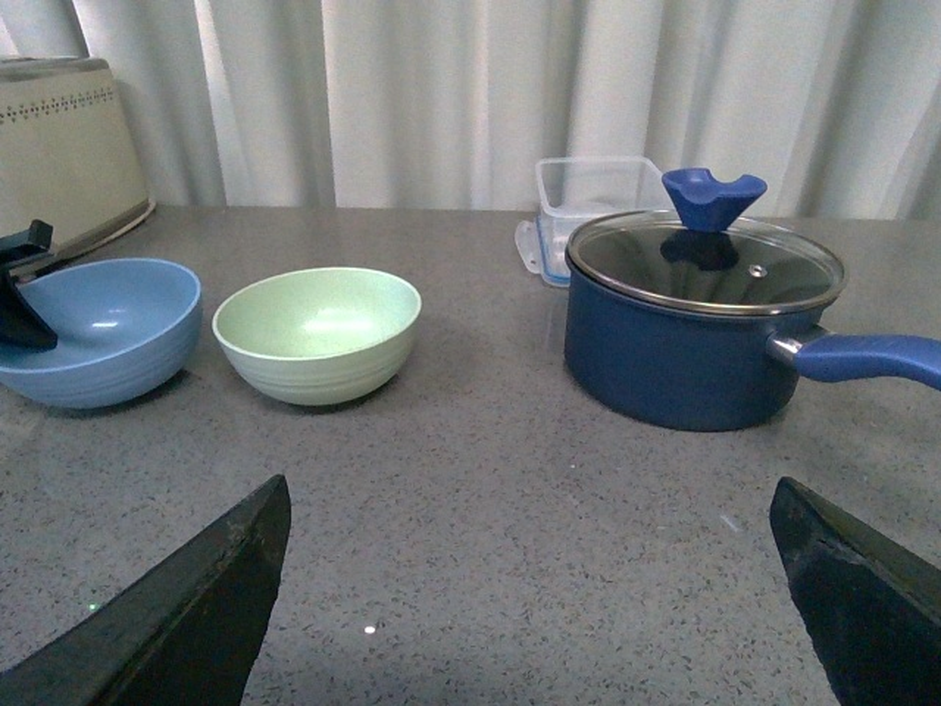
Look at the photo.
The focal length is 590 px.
distance, fingertips to the green bowl at pixel [312, 337]: 37 centimeters
